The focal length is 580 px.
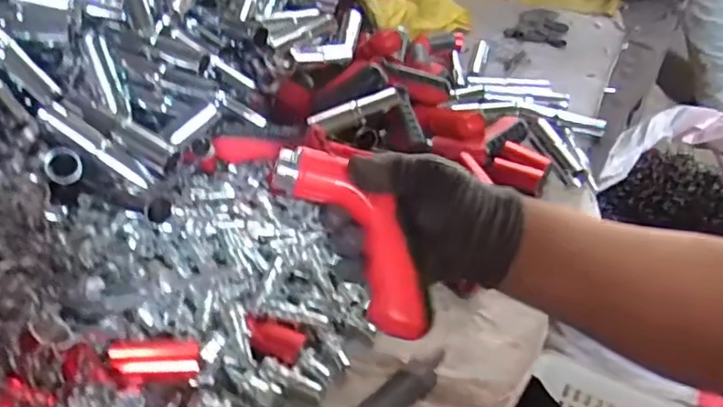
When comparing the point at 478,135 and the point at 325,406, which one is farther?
the point at 478,135

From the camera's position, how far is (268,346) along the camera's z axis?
474 mm

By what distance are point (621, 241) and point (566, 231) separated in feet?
0.13

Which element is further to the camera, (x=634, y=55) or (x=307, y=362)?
(x=634, y=55)

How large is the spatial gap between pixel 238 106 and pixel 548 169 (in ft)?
1.21

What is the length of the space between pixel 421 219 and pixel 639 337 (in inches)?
6.67

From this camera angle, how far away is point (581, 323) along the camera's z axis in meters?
0.39

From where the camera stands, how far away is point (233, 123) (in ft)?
2.02

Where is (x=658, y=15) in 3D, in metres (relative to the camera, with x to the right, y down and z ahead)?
(0.674, -0.427, 1.318)

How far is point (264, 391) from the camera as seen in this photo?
0.45 m

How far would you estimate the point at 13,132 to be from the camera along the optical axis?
0.51m

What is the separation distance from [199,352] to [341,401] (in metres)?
0.12

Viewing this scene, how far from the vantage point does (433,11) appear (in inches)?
45.74

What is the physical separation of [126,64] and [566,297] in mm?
512

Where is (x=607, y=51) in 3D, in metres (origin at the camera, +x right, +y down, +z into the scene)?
(0.477, -0.294, 1.128)

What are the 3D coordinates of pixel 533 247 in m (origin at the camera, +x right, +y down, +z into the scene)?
(0.113, 0.029, 0.382)

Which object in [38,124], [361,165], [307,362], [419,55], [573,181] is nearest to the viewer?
[361,165]

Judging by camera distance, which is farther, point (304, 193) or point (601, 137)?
point (601, 137)

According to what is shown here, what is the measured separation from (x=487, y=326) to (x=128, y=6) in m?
0.55

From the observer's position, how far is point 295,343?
0.47m

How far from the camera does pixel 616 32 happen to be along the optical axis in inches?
46.96

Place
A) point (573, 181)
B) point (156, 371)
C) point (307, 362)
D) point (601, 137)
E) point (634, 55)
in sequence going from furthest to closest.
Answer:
point (634, 55) → point (601, 137) → point (573, 181) → point (307, 362) → point (156, 371)

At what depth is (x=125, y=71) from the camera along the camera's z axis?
63.1 cm
